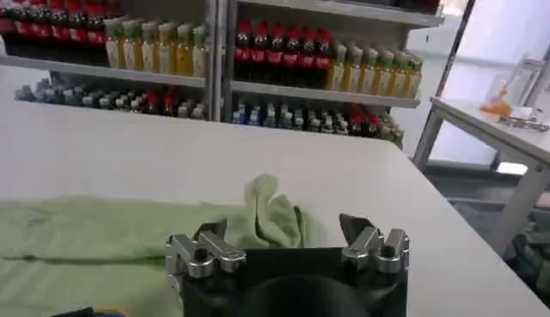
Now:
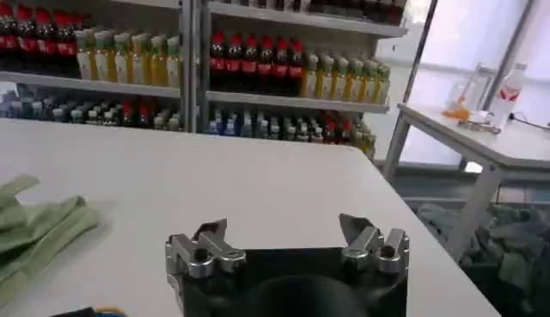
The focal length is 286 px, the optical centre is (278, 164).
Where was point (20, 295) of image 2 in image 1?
[47, 282]
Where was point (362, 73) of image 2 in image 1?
[392, 65]
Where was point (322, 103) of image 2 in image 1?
[349, 96]
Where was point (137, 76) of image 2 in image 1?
[163, 65]
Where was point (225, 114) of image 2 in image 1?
[249, 106]
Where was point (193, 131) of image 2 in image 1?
[216, 121]
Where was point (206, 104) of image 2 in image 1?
[230, 95]
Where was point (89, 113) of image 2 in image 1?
[116, 101]
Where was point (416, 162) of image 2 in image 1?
[446, 160]
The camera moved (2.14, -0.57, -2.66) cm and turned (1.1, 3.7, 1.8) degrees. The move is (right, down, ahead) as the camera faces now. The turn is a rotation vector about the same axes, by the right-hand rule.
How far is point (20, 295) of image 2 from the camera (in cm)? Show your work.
Same point in image 1: (47, 282)
Lens distortion: small
Corrected for the turn = (47, 282) rotated by (-1.1, -3.7, -1.8) degrees = (17, 303)
Parallax in y = 303 - 295 = 8 px, too small to triangulate
Depth by eye ≈ 24.9 cm
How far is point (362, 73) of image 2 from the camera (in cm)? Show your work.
Same point in image 1: (392, 65)
Lens distortion: small
Corrected for the turn = (392, 65) rotated by (-1.1, -3.7, -1.8) degrees = (367, 70)
Parallax in x = 367 - 362 = 5 px, too small to triangulate
Depth by eye ≈ 133.0 cm
